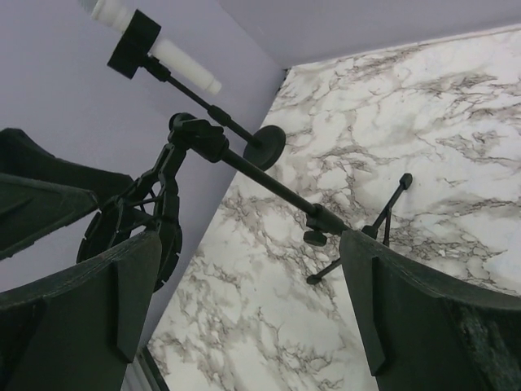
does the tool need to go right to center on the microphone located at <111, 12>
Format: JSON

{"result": false}

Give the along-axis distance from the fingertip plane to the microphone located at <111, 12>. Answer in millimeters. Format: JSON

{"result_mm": 385}

